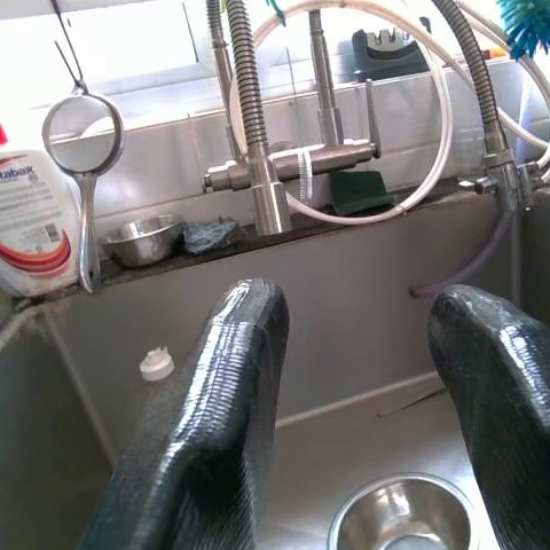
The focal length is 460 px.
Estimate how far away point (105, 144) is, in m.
0.454
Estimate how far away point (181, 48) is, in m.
0.546
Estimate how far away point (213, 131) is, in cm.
49.4
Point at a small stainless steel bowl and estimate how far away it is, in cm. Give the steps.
Position in the image: (140, 243)
Endpoints: (104, 251), (181, 234)
Size in pixels = √((181 − 104)² + (251 − 234)²) = 79 px
True size ≈ 7.6 cm
Depth = focal length × true size ÷ size in pixels = 460 × 7.6 ÷ 79 = 44.3 cm
